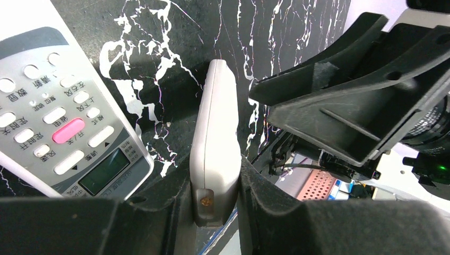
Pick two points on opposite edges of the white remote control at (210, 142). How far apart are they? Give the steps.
True size: about 2.0 cm
Opposite edges: (192, 142), (238, 144)
Size in the image = sqrt((238 - 192)^2 + (144 - 142)^2) = 46 px
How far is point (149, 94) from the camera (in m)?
0.157
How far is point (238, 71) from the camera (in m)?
0.233
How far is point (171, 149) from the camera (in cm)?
19.4
